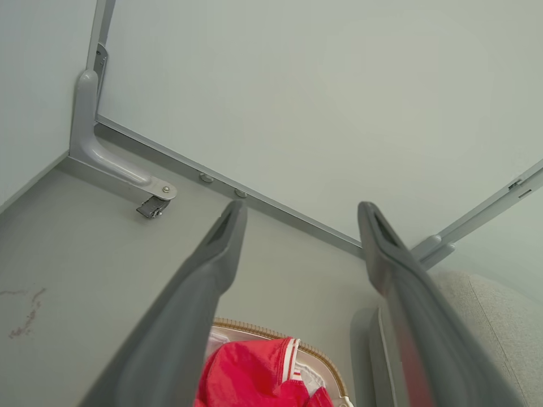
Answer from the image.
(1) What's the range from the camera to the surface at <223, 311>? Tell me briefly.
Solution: Estimated at 58 centimetres.
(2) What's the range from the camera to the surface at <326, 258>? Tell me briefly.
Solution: Estimated at 85 centimetres.
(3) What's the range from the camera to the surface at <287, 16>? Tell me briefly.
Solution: Estimated at 47 centimetres.
